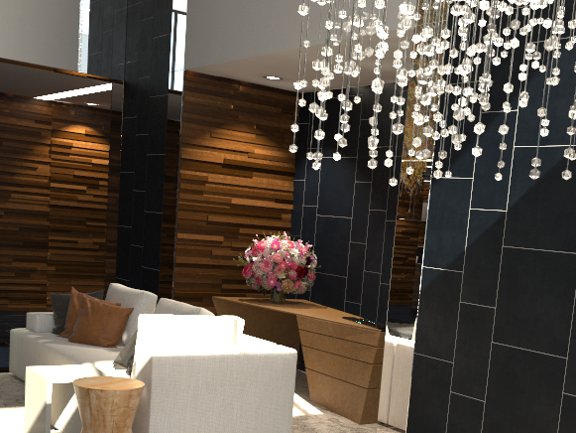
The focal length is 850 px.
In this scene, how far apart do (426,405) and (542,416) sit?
941mm

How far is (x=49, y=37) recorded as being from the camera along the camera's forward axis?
29.8ft

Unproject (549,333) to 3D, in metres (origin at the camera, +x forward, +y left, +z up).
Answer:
(4.53, -1.42, -0.62)

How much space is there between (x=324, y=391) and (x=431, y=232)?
220 centimetres

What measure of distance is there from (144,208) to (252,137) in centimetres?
132

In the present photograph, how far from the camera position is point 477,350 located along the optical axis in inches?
195

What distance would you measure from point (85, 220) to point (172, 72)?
4.41 metres

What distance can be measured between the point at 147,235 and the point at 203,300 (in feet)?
3.01

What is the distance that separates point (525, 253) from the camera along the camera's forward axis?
4.73m

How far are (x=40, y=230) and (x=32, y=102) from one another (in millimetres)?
1655

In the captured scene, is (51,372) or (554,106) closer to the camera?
(554,106)

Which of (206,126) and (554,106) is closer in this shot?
(554,106)

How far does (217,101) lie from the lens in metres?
8.55

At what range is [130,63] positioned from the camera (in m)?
9.39

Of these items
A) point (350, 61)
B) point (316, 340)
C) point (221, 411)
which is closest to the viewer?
point (350, 61)

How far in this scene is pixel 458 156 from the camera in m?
5.25

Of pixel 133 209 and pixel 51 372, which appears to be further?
pixel 133 209

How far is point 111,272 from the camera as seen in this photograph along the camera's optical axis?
9.60 m

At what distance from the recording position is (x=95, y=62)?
934 centimetres

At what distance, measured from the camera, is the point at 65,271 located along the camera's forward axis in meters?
12.2

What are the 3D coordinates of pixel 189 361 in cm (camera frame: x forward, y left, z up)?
(516, 59, -88)

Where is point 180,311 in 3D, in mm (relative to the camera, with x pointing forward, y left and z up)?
(6235, 770, -687)

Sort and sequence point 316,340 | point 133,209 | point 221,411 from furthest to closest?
1. point 133,209
2. point 316,340
3. point 221,411
